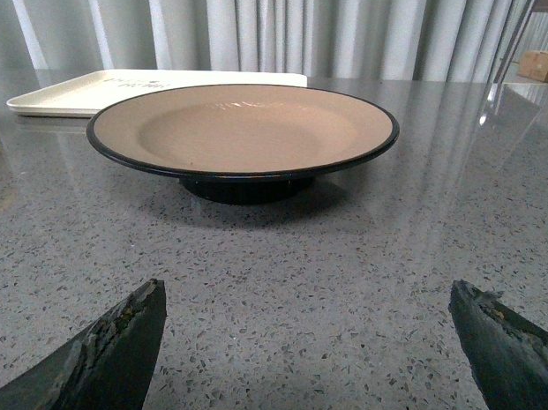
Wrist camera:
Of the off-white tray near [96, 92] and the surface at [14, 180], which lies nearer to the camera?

the surface at [14, 180]

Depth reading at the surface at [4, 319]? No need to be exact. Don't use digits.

one hundred fifty millimetres

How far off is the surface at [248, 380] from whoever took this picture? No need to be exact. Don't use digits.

one hundred twenty-seven millimetres

